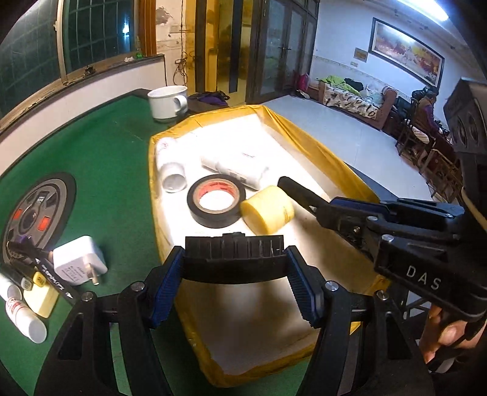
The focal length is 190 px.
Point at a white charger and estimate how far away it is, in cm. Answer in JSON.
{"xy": [77, 260], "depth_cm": 11.3}
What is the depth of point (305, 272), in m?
0.085
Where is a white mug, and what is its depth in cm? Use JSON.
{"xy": [167, 101], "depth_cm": 31.6}
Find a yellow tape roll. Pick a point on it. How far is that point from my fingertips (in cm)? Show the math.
Where the fingertips would meet: at (233, 249), depth ≈ 13.1 cm
Yellow tape roll: at (268, 209), depth ≈ 15.4 cm
Ahead = object depth − fingertip depth = 15.4 − 13.1 = 2.3 cm
Right of the fingertips ≈ 2.8 cm
Down from the fingertips ≈ -2.7 cm
Total distance = √(ahead² + right² + down²) = √(2.3² + 2.8² + (-2.7)²) = 4.5 cm
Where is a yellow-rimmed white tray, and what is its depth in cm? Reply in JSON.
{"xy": [320, 152], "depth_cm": 20.3}
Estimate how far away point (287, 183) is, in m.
0.170
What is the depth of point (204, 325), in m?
0.123
